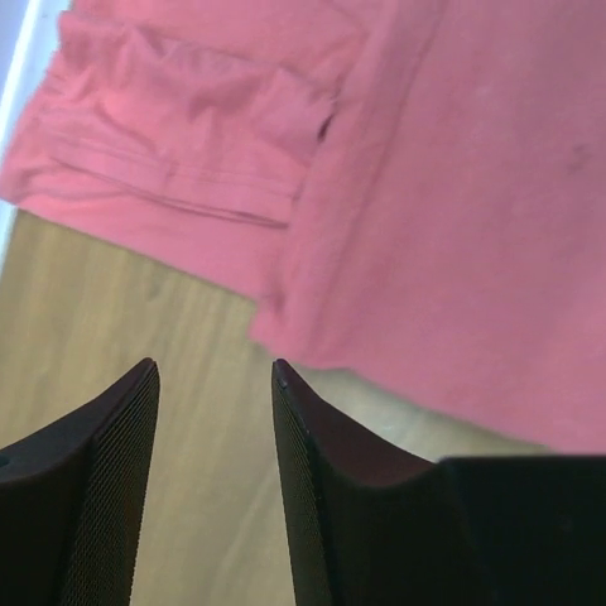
Looking at this frame, should the TCP go left to align with the pink shirt located at (457,227)?
no

Would a 20 cm advance of the TCP along its approach vector fall short of the pink shirt located at (457,227)?
no

